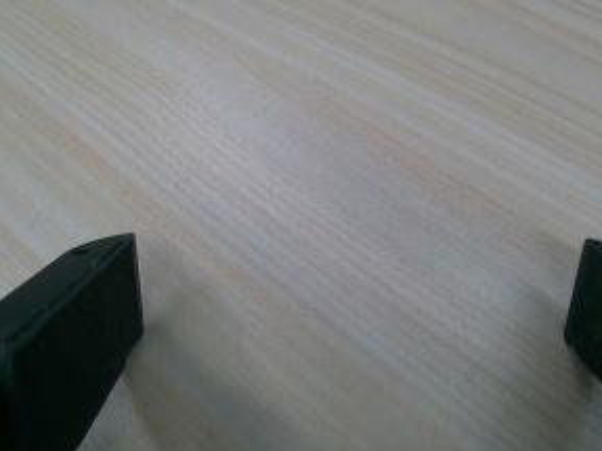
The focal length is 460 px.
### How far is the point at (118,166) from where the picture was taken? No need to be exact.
120 mm

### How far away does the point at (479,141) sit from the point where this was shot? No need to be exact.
122 mm

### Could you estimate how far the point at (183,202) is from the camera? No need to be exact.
116 mm

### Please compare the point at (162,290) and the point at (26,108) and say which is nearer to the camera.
the point at (162,290)

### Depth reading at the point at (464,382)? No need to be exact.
97 mm

